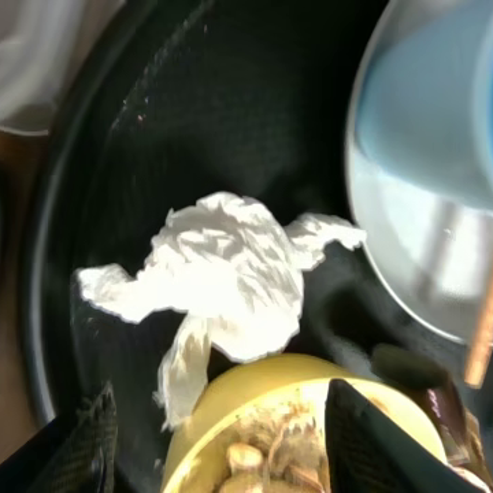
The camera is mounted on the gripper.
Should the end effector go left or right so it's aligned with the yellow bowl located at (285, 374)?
Right
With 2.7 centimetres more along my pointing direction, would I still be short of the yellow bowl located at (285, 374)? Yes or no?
Yes
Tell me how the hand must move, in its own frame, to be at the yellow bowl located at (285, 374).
2 centimetres to the right, 4 centimetres down, 6 centimetres forward
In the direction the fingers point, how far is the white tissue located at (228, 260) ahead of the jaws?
6 centimetres
